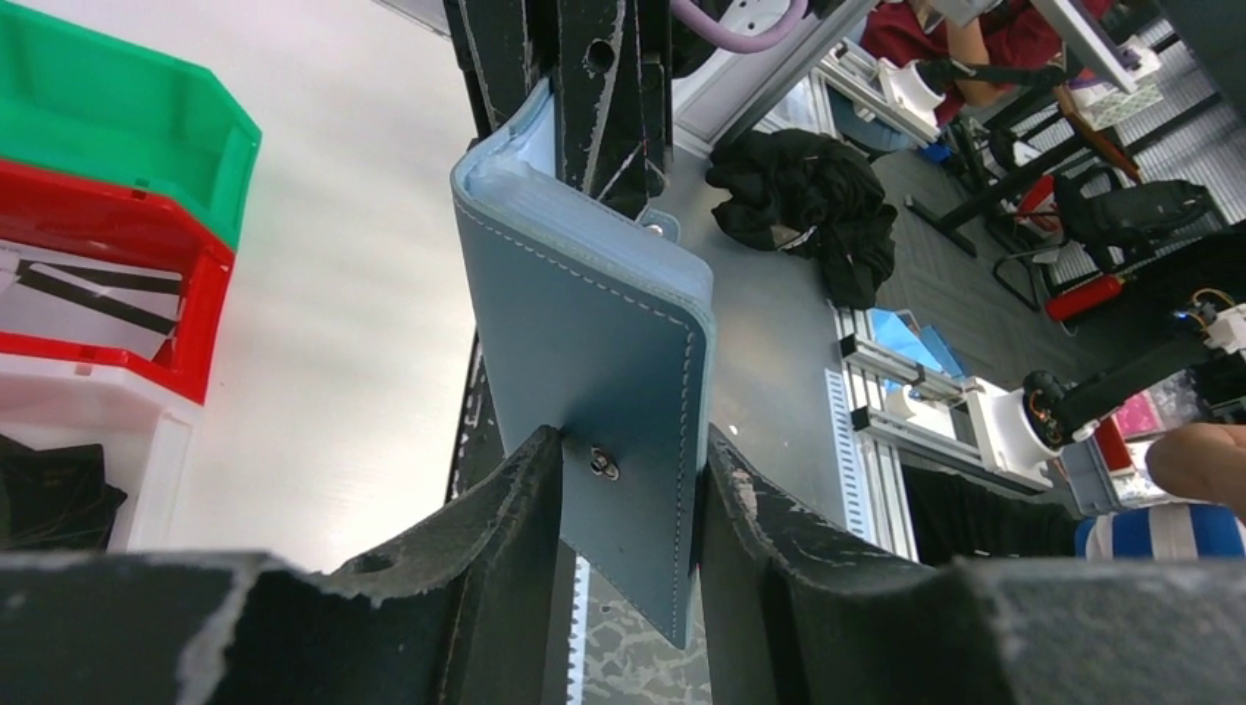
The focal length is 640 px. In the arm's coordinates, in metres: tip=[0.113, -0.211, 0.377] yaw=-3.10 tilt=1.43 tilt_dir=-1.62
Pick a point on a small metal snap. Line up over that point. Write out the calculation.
Small metal snap: at (603, 466)
Going straight down, the gripper lands at: (350, 621)
Offset right in the image ~ -0.005 m, after correcting for the viewing angle (in raw pixels, the point is right of the landing spot)
Offset up in the image ~ -0.009 m, after correcting for the viewing angle (in raw pixels, the point is above the landing spot)
Image right, in the arm's axes = (cos(yaw), sin(yaw)) = (cos(-3.10), sin(-3.10)) = (-0.999, -0.042)
Image up, in the arm's axes = (-sin(yaw), cos(yaw)) = (0.042, -0.999)
Move = offset right * image right + offset up * image up = -0.005 * (-0.999, -0.042) + (-0.009) * (0.042, -0.999) = (0.005, 0.009) m
Target = tip + move = (0.113, -0.211) + (0.005, 0.009) = (0.118, -0.202) m
Length of the move = sqrt(0.005**2 + 0.009**2) = 0.010 m
Already lined up (within 0.02 m)? 0.010 < 0.02, so yes
